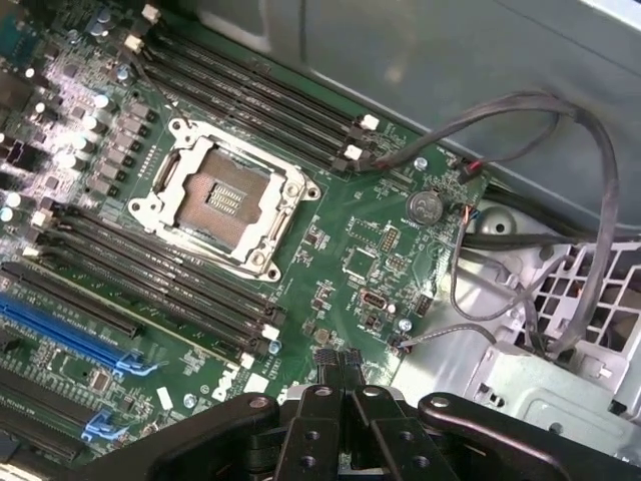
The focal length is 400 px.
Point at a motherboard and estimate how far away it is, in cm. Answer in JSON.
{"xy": [194, 241], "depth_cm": 24.2}
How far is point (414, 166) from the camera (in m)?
0.249
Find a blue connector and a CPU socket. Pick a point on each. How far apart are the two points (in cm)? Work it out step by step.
Blue connector: pixel (98, 426), depth ≈ 22.8 cm
CPU socket: pixel (221, 202), depth ≈ 24.3 cm
Offset across the image ≈ 14.9 cm
Depth offset = 24.3 − 22.8 = 1.5 cm
Distance = √(offset across the image² + depth offset²) = √(14.9² + 1.5²) = 15.0 cm
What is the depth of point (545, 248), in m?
0.266
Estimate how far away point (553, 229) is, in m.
0.269
